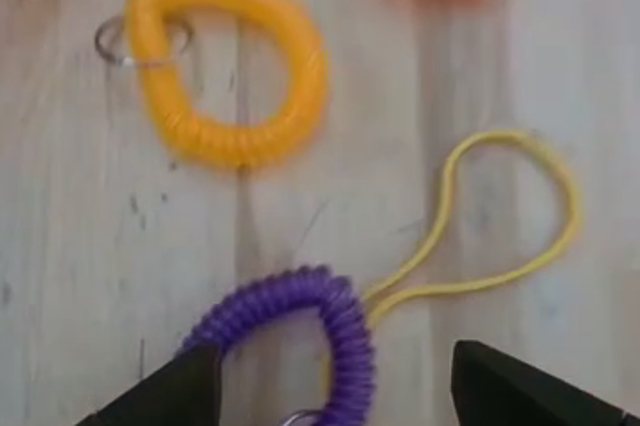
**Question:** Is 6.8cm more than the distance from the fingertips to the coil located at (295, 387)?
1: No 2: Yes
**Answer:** 2: Yes

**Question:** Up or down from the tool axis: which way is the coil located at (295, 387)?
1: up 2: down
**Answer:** 2: down

